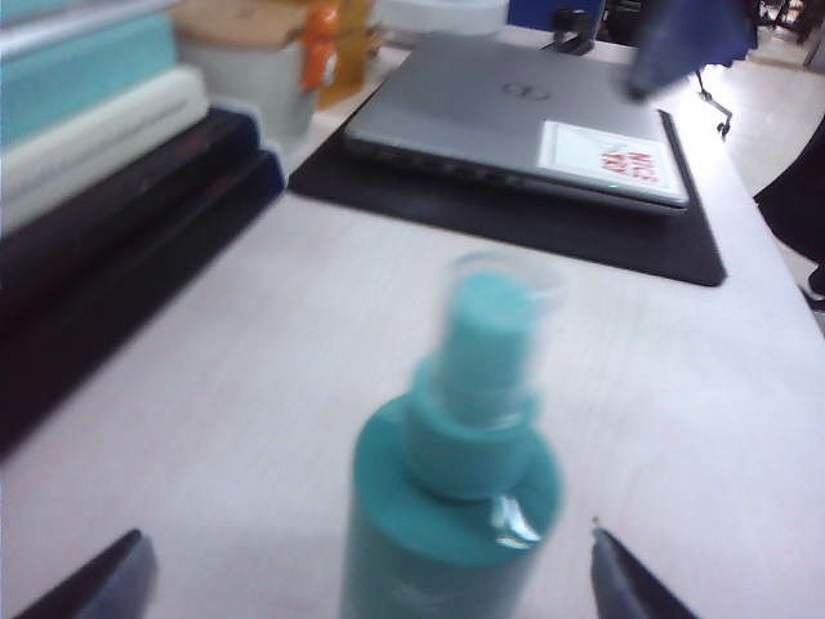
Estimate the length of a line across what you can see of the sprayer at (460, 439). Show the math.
True size ≈ 4.3 cm
Endpoints: (360, 431), (550, 447)
Size in pixels = √((550 − 360)² + (447 − 431)²) = 191 px
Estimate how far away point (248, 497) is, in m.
0.193
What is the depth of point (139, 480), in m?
0.194
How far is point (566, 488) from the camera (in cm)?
21.2
